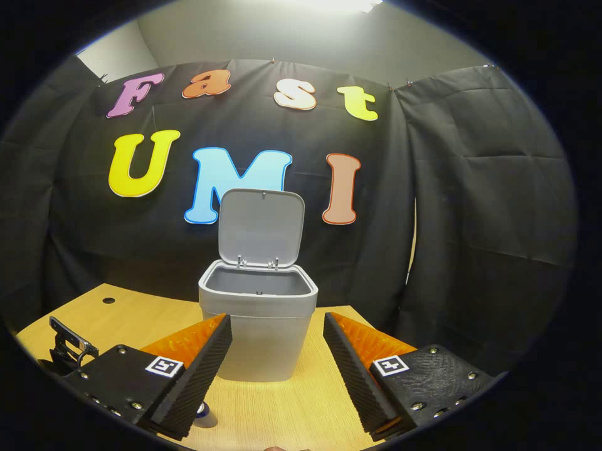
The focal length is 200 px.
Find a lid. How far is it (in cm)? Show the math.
Location: (260, 227)
Edge pixels: (219, 225), (302, 231)
Size in pixels = √((302 − 219)² + (231 − 225)²) = 83 px
Actual size ≈ 19.4 cm
Depth = focal length × actual size ÷ size in pixels = 200 × 19.4 ÷ 83 = 46.7 cm
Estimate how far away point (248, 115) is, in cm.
63.3
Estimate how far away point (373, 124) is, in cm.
70.5
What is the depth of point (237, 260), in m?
0.463
